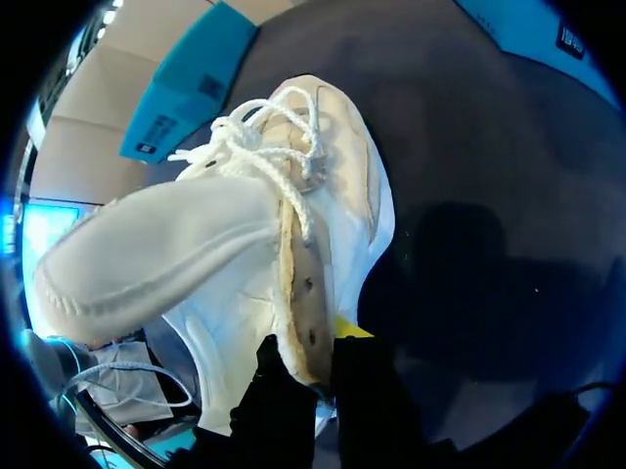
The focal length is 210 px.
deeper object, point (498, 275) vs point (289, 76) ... point (289, 76)
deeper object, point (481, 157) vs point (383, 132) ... point (383, 132)
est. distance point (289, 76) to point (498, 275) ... 30.4 cm
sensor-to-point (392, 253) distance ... 14.3 cm
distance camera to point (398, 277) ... 14.1 cm
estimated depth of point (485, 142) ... 11.0 cm
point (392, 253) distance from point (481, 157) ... 10.3 cm
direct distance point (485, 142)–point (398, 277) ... 12.8 cm
